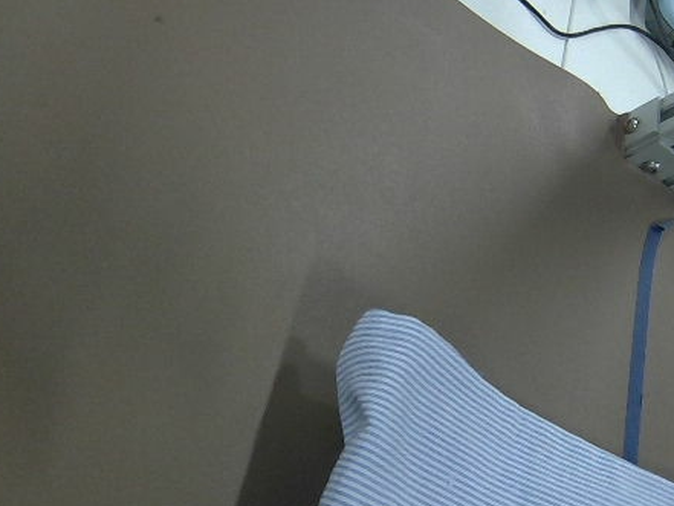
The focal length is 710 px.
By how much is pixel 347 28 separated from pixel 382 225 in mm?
97

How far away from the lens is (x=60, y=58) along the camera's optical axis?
0.254m

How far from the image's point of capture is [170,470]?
229mm

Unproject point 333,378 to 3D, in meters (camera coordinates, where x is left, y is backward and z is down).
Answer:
(0.001, -0.271, 0.048)

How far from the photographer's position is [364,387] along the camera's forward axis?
0.252 meters

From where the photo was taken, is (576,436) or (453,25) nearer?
(576,436)

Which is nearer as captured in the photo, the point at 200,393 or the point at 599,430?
the point at 200,393

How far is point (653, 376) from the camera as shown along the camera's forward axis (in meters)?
0.364

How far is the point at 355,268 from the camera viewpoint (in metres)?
0.291

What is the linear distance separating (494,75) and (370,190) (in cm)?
11.4

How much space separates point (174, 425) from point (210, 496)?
2.6cm

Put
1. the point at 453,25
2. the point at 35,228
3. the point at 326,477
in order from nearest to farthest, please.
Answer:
1. the point at 35,228
2. the point at 326,477
3. the point at 453,25

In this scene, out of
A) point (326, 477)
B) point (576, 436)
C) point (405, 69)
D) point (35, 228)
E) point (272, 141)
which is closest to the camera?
point (35, 228)

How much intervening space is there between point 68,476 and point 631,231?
310 mm

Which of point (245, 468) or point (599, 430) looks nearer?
point (245, 468)

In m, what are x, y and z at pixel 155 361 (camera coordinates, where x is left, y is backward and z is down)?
(0.061, -0.237, 0.036)

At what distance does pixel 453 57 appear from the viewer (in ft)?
1.187

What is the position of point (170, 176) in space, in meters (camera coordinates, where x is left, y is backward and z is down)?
(0.062, -0.262, -0.028)

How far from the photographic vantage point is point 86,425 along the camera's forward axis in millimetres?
220

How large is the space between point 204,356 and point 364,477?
0.227 ft

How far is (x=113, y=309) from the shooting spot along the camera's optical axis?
23.6 centimetres

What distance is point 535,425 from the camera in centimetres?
30.6

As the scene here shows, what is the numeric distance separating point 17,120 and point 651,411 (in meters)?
0.315
